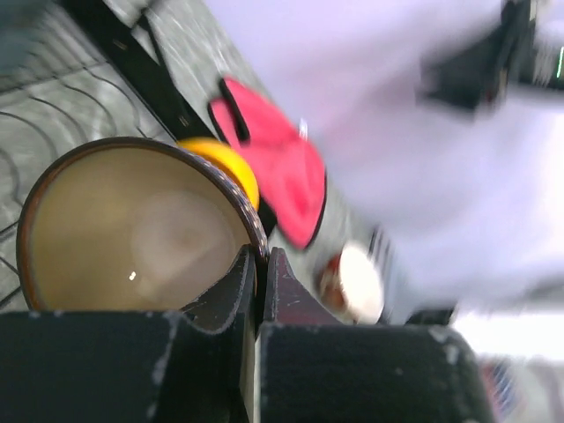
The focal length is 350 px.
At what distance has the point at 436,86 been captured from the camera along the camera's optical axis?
46.0 cm

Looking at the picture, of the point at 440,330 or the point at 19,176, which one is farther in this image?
the point at 19,176

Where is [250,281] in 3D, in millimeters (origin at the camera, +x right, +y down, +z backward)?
(-9, 20, -102)

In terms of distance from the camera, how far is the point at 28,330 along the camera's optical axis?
0.03m

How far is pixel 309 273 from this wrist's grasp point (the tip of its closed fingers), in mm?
391

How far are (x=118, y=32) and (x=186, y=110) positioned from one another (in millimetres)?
99

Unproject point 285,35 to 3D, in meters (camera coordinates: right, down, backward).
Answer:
(0.009, -0.316, -0.609)

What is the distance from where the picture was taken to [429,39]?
54.5cm

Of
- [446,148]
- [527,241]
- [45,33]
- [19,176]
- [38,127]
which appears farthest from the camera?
[527,241]

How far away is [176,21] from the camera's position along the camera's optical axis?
0.52 m

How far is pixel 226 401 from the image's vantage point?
0.210 ft

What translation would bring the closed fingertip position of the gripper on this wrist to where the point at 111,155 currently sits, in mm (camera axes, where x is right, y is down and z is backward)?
(-66, -42, 4)

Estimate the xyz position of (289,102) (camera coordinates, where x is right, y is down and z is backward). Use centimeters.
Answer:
(1.7, -21.8, -67.6)

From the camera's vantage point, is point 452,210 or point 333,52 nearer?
point 333,52

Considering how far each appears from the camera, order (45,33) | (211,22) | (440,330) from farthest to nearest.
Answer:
(211,22)
(45,33)
(440,330)

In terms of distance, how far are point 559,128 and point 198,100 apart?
1.887ft

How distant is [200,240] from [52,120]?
250 mm

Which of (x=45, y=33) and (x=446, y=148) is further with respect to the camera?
(x=446, y=148)

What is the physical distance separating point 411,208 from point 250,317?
27.69 inches

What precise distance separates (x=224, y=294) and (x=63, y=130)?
317 millimetres

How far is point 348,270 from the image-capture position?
49.6 cm

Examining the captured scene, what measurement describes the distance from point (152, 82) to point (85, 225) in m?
0.25

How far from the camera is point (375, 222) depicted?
0.77 meters

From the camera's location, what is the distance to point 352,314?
1.558 ft

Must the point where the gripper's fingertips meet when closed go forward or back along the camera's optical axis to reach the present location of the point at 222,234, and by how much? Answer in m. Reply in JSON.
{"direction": "forward", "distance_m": 0.020}

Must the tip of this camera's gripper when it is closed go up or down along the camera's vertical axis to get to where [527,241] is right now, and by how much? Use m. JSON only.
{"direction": "down", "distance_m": 0.037}

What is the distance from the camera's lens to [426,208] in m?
0.71
